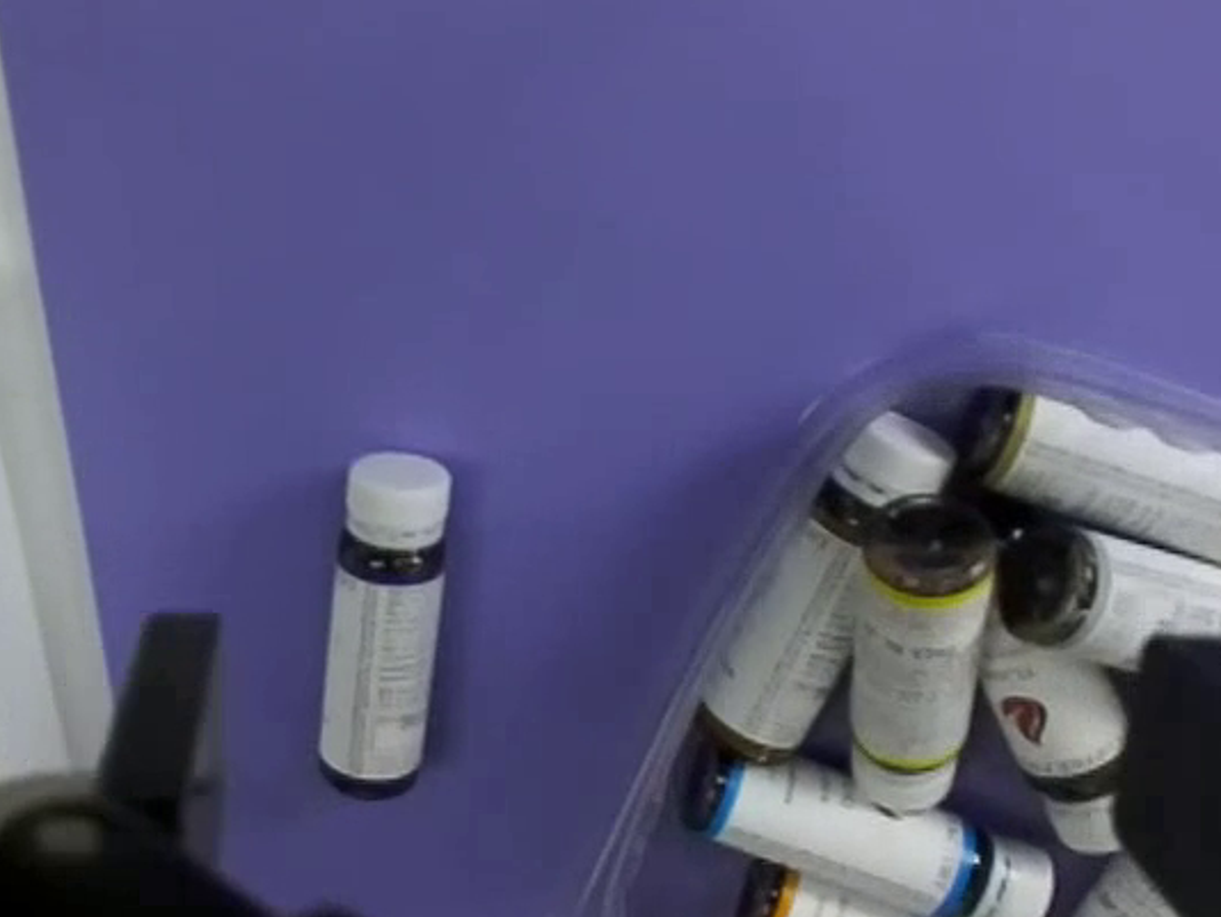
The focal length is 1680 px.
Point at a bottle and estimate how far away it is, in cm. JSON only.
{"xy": [789, 636], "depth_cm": 34.6}
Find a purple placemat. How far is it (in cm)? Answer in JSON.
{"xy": [1196, 58], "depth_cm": 31.3}
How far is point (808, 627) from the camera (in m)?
0.344
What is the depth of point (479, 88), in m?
0.338
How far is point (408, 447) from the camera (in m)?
0.372
